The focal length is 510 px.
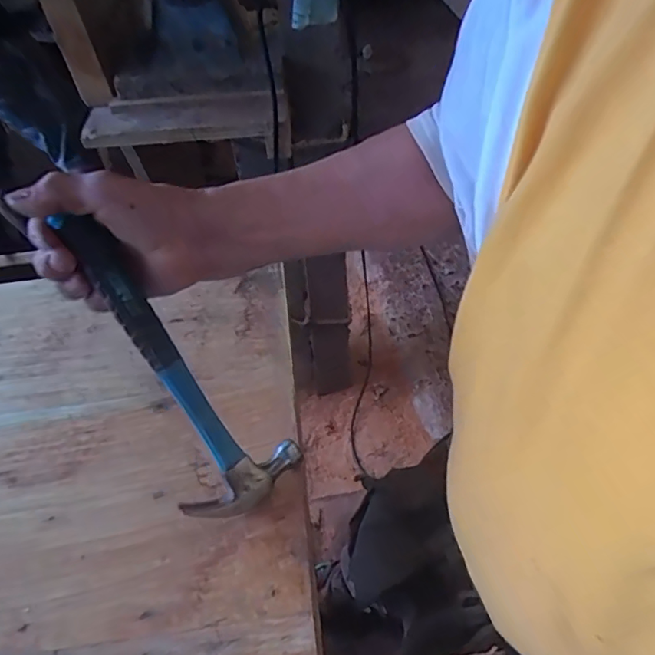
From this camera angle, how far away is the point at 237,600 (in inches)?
15.23

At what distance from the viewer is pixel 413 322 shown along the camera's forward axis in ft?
5.09

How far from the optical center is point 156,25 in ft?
2.59

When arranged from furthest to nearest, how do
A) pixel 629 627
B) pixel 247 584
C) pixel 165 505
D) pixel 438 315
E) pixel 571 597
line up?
pixel 438 315
pixel 165 505
pixel 247 584
pixel 571 597
pixel 629 627

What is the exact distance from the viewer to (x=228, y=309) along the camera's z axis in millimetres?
573

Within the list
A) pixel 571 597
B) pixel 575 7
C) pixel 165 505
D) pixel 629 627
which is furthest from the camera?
pixel 165 505

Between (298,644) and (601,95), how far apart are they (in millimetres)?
379

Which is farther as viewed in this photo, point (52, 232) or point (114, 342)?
point (114, 342)

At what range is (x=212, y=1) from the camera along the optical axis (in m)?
0.77

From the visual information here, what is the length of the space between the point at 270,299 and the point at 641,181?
45.2 cm

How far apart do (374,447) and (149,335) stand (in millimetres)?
1057

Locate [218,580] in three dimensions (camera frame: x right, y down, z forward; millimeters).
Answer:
(-85, 198, 396)

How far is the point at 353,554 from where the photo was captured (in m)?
0.67

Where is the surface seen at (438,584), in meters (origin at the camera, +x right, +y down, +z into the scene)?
(0.115, 0.266, 0.527)

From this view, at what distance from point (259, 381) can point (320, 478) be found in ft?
2.92

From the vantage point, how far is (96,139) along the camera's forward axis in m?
0.75

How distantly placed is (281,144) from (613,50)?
2.120 ft

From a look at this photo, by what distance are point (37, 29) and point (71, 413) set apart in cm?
162.9

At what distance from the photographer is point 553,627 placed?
0.831 feet

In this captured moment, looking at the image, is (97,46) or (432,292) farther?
(432,292)

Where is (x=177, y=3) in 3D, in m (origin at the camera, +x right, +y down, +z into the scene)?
(-0.211, -0.457, 0.716)

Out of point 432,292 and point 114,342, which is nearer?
point 114,342

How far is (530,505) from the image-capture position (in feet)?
0.79
